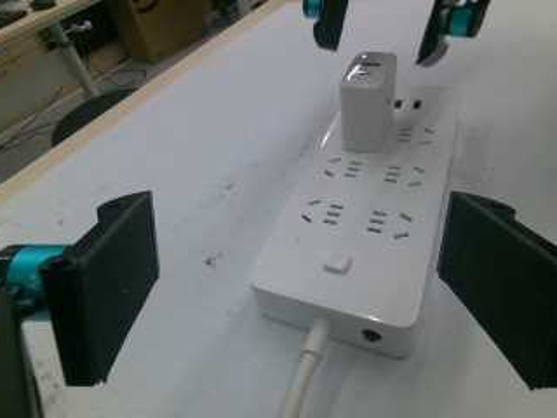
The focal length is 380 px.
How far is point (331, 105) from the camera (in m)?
0.368
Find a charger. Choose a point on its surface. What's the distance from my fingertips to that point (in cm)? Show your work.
Where the fingertips would meet: pixel (297, 234), depth ≈ 11.4 cm
Charger: pixel (366, 105), depth ≈ 23.2 cm
Forward = object depth − fingertip depth = 23.2 − 11.4 = 11.8 cm
Right of the fingertips ≈ 5.3 cm
Down from the fingertips ≈ -7.1 cm
Distance = √(forward² + right² + down²) = √(11.8² + 5.3² + (-7.1)²) = 14.8 cm
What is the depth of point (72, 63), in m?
1.697
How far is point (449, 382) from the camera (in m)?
0.173
